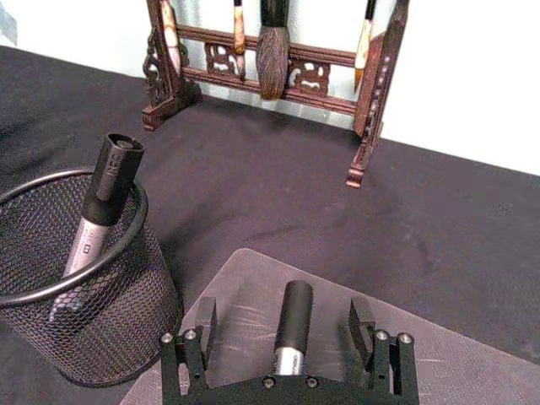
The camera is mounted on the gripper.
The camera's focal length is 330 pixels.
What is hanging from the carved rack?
Brushes
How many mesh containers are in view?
There is one mesh container.
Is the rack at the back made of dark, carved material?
Yes, it is.
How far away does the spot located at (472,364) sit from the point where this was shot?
Approximately 19.8 cm.
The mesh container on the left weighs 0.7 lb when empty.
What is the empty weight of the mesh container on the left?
0.7 lb
